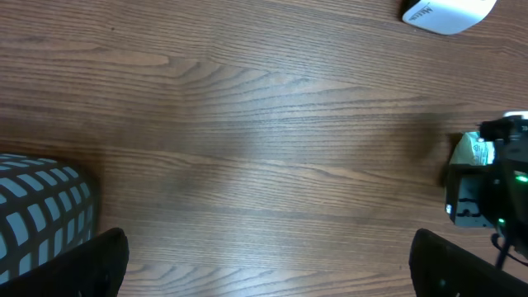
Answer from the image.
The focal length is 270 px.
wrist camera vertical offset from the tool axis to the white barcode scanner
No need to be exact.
Up 8 centimeters.

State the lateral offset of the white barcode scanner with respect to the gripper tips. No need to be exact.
Right 23 centimeters.

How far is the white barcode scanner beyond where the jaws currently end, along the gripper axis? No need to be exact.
31 centimeters.

